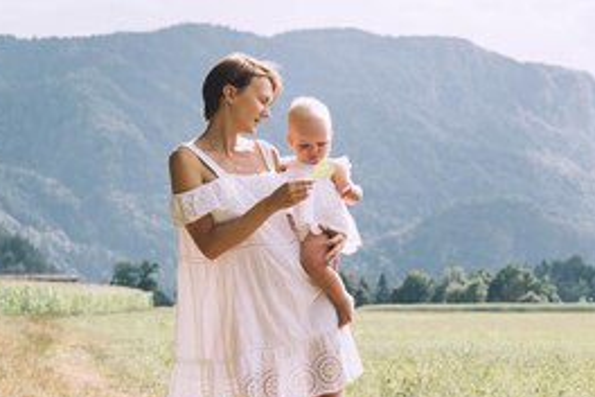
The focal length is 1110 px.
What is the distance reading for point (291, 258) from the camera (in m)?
6.15

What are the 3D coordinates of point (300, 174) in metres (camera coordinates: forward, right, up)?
(5.90, 0.02, 0.12)

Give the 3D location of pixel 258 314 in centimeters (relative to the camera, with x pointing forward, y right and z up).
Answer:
(616, -22, -64)

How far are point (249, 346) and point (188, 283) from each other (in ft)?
1.67

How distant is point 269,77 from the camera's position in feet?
21.0

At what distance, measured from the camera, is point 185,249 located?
6.28m

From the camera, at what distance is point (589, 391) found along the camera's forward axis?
16710mm

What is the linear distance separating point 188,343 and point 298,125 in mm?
1361

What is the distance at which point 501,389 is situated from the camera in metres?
17.2

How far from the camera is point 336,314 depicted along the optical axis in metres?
6.25

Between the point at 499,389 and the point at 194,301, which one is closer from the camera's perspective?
the point at 194,301

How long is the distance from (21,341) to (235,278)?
27.4m

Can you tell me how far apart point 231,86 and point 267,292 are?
114 centimetres

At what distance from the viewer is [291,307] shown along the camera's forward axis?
616cm

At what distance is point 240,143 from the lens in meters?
6.39

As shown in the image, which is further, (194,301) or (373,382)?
(373,382)

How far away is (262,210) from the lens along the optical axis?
584cm

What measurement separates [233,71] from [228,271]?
111 centimetres

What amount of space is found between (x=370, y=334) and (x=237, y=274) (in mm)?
35831

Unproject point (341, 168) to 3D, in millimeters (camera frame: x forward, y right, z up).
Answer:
(6098, 242, 164)
